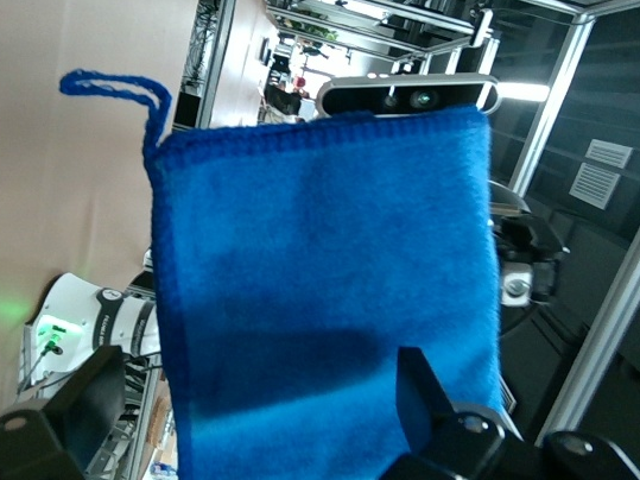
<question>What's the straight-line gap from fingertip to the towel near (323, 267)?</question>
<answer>0.048 m</answer>
